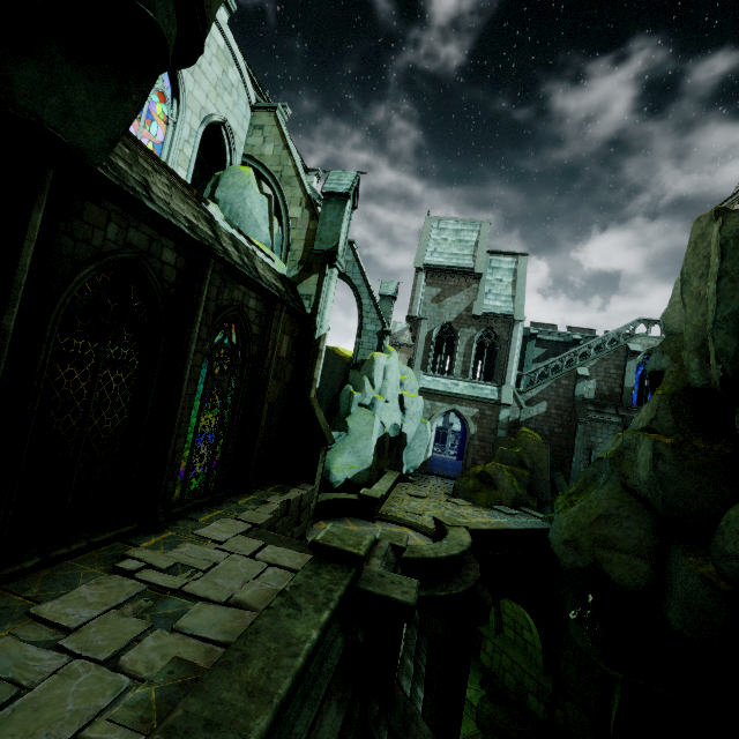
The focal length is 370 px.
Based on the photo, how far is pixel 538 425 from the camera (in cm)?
2786

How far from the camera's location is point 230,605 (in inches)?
208

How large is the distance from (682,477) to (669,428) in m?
1.69

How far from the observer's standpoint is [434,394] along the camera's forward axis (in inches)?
1112

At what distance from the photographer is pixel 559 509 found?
14.9 m

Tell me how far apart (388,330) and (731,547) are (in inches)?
753

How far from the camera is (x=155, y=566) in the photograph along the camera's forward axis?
586cm

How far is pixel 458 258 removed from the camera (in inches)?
1175

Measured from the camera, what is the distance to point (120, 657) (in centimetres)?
407

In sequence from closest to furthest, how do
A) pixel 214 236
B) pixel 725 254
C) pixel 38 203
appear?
pixel 38 203 → pixel 214 236 → pixel 725 254

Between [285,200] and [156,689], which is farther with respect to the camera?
[285,200]

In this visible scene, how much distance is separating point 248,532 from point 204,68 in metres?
14.3

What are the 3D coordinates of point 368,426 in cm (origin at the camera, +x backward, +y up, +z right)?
(-2197, -340, -3)

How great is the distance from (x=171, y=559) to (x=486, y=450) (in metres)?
24.2

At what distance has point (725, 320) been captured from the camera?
936 centimetres

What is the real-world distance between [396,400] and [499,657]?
560 inches

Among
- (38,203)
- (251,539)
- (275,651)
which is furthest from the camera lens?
(251,539)

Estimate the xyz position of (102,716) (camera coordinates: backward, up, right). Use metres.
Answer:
(-3.39, -3.19, -2.45)

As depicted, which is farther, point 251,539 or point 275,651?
point 251,539

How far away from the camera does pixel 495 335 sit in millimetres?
28625

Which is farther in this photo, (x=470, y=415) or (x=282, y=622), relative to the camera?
(x=470, y=415)

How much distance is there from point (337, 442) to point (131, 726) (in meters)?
18.7

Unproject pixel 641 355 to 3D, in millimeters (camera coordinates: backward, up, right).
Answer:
(-26969, 1053, 19847)
